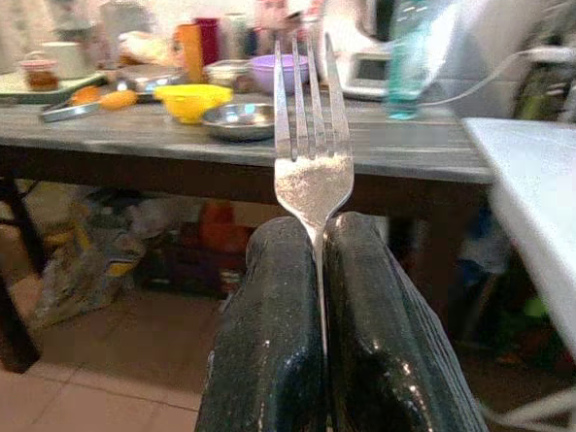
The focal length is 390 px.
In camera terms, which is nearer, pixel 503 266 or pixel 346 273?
pixel 346 273

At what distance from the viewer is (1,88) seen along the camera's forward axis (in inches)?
35.93

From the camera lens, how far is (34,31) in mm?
1267

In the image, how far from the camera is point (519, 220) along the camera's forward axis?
43.2 centimetres

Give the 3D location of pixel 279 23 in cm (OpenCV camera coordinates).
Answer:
(-2.1, -48.8, 99.6)

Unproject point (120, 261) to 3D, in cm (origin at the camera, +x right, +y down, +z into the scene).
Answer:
(-52.0, 14.2, 123.1)

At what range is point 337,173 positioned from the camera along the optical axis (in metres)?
0.114

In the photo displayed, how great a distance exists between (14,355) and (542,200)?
50.04 inches

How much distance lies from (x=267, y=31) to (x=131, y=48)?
0.337m

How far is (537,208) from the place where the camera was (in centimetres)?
42.8

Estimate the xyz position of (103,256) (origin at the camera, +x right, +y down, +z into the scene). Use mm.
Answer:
(-563, 124, 1207)

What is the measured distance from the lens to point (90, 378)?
1098mm

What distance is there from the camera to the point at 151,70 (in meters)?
0.908

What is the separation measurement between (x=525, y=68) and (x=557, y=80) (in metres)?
0.255

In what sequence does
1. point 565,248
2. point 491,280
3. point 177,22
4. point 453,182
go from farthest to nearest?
point 177,22 > point 491,280 > point 453,182 > point 565,248

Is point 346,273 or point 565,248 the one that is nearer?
point 346,273

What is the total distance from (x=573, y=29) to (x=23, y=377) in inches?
64.01

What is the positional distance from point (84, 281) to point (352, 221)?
4.438 feet

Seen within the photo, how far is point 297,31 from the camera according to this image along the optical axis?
108.1cm

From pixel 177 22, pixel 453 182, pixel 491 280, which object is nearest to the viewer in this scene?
pixel 453 182

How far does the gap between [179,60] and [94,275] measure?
71.3 centimetres

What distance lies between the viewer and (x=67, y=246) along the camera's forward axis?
1291 millimetres

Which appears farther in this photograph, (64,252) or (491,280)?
(64,252)
